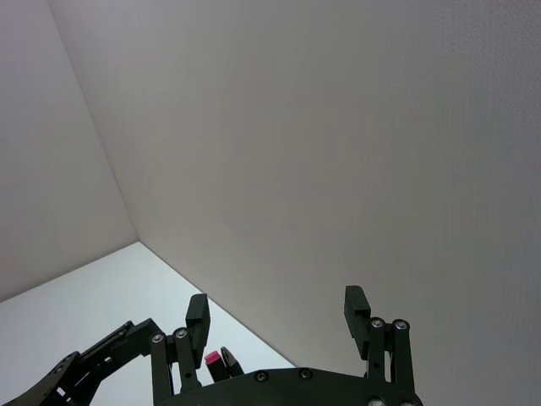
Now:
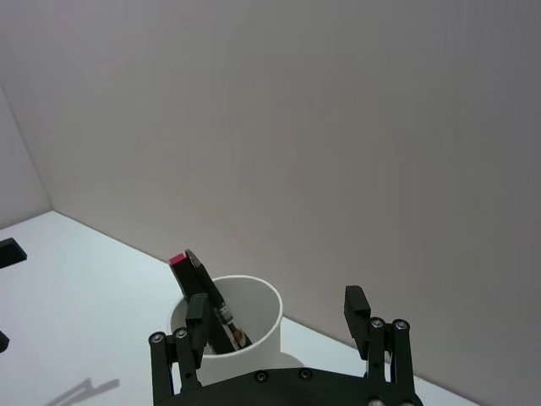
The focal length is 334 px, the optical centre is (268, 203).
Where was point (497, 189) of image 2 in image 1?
out of view
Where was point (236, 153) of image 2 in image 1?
[279, 237]
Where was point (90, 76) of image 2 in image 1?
[158, 142]
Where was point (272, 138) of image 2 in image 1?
[311, 234]
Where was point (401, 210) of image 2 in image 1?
[446, 343]
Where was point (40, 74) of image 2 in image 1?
[123, 132]
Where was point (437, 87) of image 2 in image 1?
[482, 233]
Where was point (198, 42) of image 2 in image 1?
[241, 133]
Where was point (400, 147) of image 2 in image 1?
[441, 281]
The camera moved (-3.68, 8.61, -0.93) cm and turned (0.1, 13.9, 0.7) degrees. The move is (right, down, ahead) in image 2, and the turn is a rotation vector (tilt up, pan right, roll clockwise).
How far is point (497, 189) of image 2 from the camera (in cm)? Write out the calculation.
In image 1: out of view, so can't triangulate
Estimated depth: about 20.3 cm
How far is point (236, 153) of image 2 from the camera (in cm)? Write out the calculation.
In image 1: (279, 237)
Lens distortion: small
Without the rotation = (279, 237) rotated by (-0.1, -13.9, -0.7) degrees = (197, 239)
Shift in y = 239 - 153 = 86 px
Pixels from centre = 239 - 203 = 36 px
Depth = (focal length * move down - pixels from centre * move ahead) / shift = (334 * 8.61 - 36 * (-0.93)) / 86 = (2875.74 - (-33.48)) / 86 = 2909.22 / 86 = 33.8 cm
